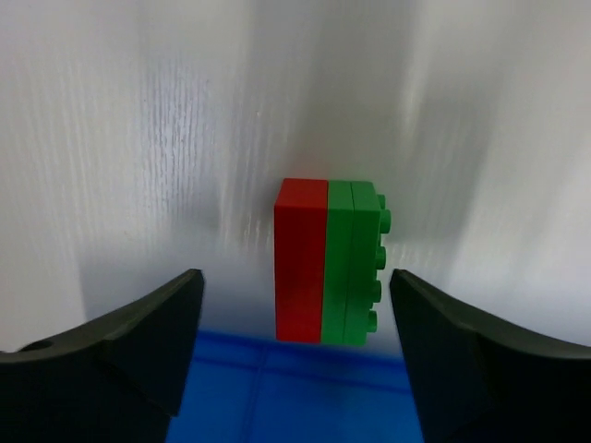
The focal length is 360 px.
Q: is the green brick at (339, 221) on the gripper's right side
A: Yes.
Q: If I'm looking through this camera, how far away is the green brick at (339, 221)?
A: 129 mm.
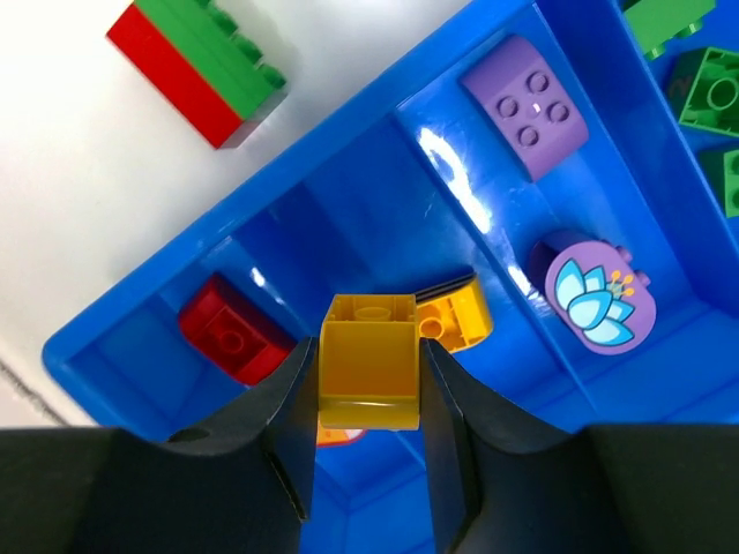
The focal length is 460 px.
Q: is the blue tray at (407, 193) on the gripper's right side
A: Yes.
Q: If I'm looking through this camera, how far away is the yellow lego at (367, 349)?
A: 142 mm.
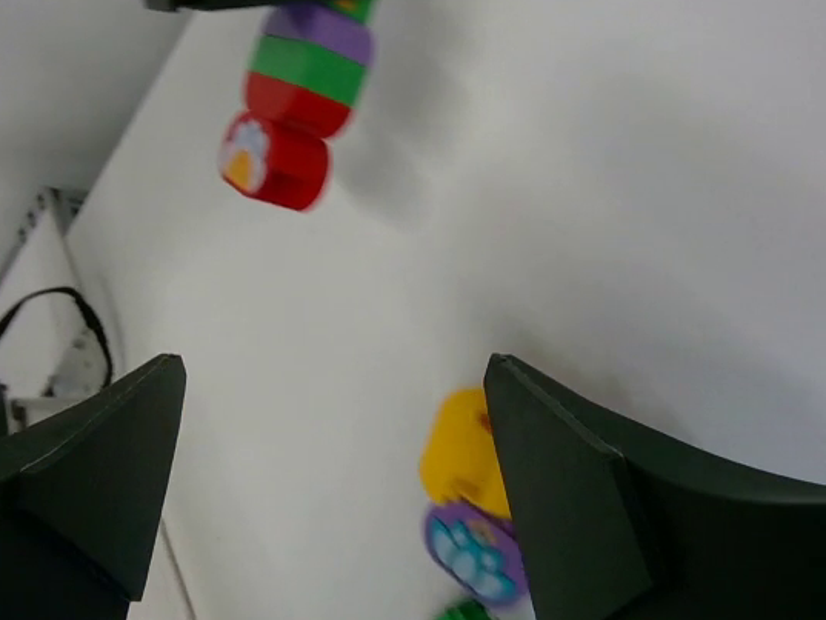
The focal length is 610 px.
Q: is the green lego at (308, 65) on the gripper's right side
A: No.
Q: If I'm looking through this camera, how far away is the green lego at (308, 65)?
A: 272 mm.
